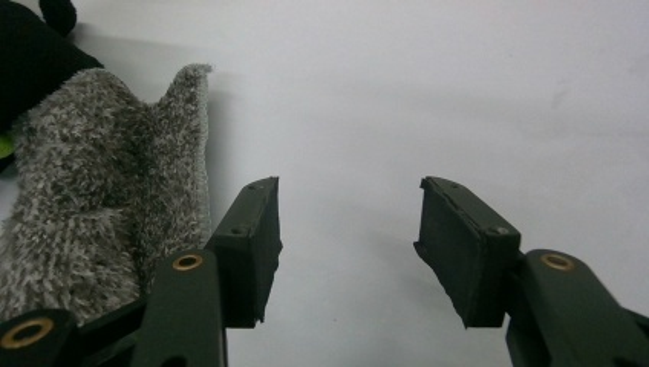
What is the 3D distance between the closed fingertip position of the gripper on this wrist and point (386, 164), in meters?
0.048

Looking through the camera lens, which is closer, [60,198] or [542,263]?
[542,263]

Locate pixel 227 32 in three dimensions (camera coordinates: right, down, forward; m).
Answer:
(-0.065, -0.102, 0.224)

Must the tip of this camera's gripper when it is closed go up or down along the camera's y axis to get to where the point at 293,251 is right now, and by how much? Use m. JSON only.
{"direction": "down", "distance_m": 0.023}

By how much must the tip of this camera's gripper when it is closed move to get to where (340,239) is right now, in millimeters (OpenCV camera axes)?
(-2, 17, 30)

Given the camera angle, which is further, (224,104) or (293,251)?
(224,104)

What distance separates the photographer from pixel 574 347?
47 mm

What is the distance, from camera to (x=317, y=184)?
15.7 cm

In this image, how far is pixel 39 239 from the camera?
12.4 centimetres

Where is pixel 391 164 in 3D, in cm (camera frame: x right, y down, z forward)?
(3.1, -0.9, 15.3)

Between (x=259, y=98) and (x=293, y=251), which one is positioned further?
(x=259, y=98)

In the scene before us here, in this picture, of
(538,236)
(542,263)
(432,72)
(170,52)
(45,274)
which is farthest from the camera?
(170,52)

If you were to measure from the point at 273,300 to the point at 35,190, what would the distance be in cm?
10.6

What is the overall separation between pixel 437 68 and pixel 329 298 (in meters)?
0.126

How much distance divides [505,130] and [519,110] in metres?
0.013

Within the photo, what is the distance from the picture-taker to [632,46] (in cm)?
15.2

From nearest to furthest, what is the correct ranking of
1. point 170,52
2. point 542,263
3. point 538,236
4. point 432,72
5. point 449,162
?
point 542,263 < point 538,236 < point 449,162 < point 432,72 < point 170,52

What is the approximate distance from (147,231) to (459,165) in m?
0.136

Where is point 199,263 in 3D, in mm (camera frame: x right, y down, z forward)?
(-25, 16, 66)

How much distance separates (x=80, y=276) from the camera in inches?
4.10

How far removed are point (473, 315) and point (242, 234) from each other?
0.176 feet

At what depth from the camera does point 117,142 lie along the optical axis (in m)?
0.157

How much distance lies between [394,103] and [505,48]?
6.3 centimetres

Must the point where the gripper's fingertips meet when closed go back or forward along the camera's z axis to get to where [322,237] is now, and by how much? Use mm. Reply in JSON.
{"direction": "forward", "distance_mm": 33}

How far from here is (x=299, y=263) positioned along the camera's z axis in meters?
0.142

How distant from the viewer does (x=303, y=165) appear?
0.163m

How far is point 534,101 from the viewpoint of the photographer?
0.493 ft
